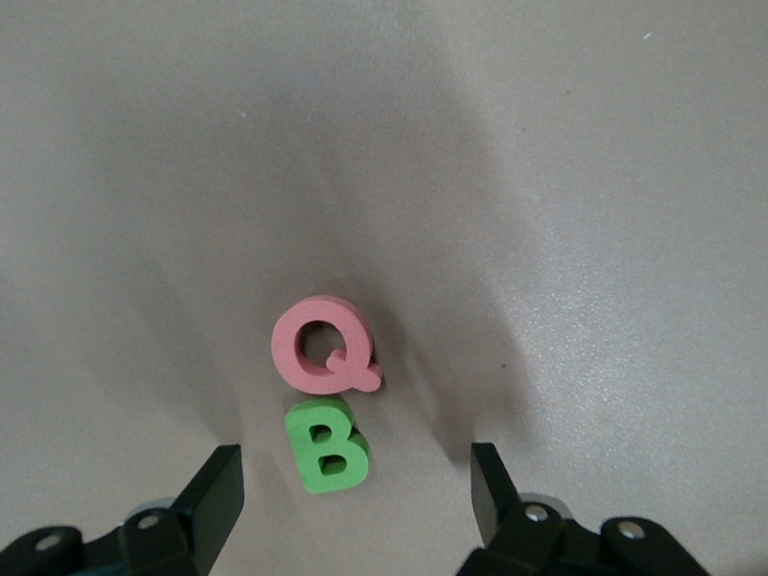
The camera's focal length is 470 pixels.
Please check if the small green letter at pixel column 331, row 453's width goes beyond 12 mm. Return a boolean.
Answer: true
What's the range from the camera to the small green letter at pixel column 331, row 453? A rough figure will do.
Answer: 6 in
